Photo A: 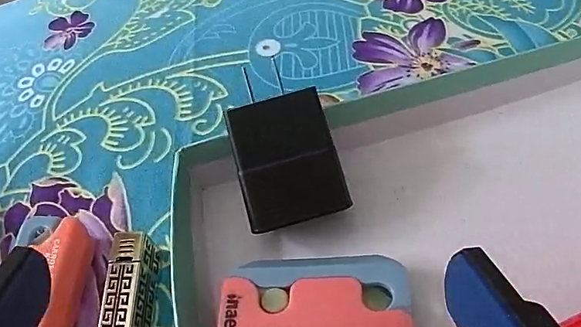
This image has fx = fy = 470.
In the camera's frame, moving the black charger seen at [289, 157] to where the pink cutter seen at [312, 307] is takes 0.7 cm to the right, 5.1 cm down and 2.6 cm back.
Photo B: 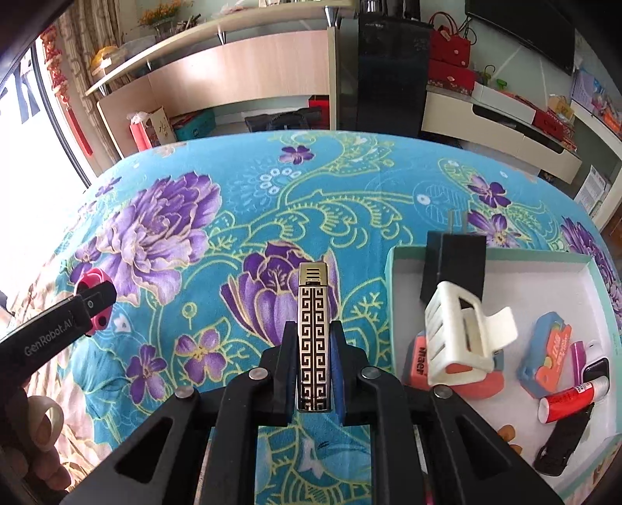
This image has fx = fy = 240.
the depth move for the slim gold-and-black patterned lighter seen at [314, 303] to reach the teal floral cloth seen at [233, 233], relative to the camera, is farther
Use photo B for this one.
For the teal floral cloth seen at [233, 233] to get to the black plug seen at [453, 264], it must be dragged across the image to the right.
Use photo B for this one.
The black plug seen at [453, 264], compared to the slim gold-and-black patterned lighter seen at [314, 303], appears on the right side in the image.
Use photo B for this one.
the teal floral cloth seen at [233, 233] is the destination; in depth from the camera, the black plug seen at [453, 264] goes farther
